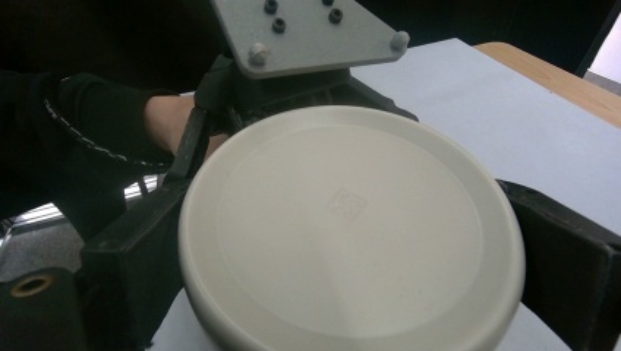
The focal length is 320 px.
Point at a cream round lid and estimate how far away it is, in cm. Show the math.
Position in the image: (352, 249)
Edges: (180, 228), (517, 228)
Span in the image = 517 - 180 = 337 px
Physical span ≈ 7.6 cm
Distance = focal length * physical span / span in the image = 320 * 7.6 / 337 = 7.2 cm
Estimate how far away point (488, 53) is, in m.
0.52
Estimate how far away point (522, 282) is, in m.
0.07
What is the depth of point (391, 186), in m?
0.08
